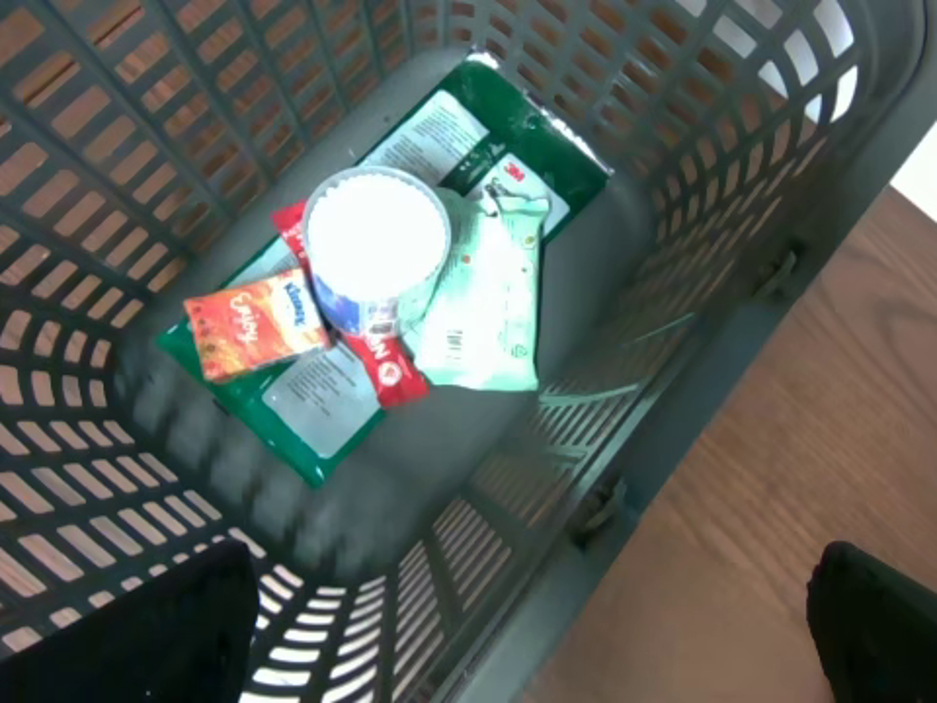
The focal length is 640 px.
How far are the fingers' ends from the red packet at pixel 399,381? 328 mm
How far are you from the pale green pouch? Measure from the fingertips. 331 mm
